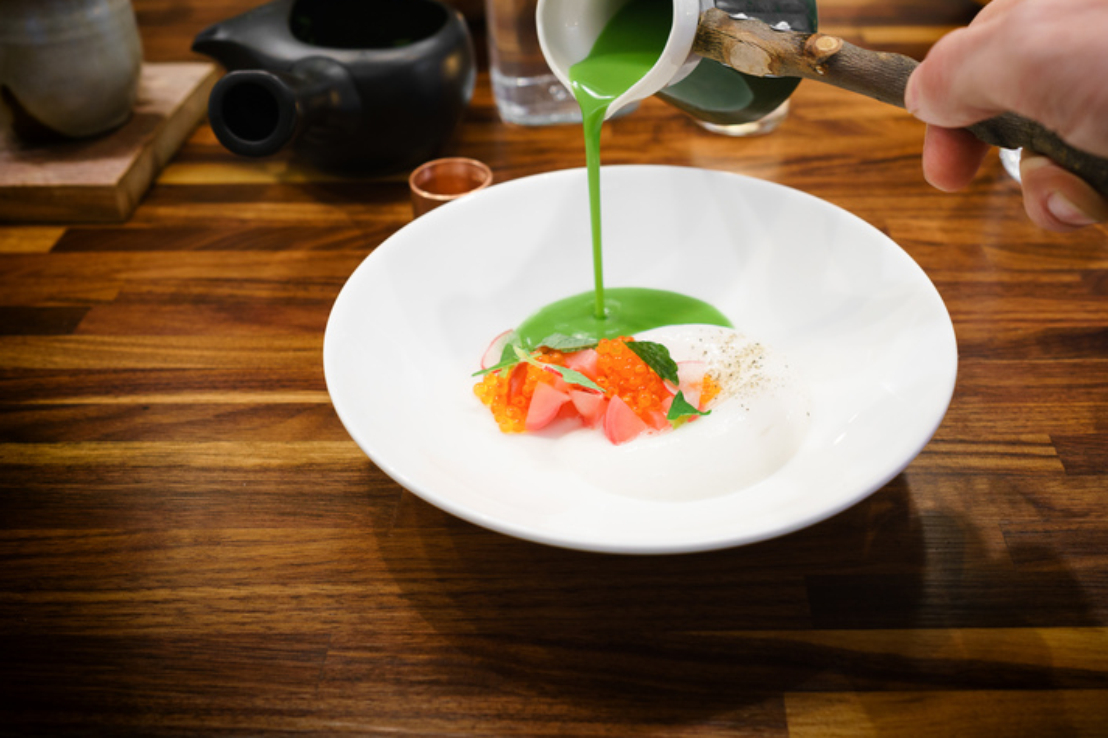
| nearer the camera, the ceramic crock jar at column 42, row 22 or the wooden pitcher handle at column 995, row 131 | The wooden pitcher handle. |
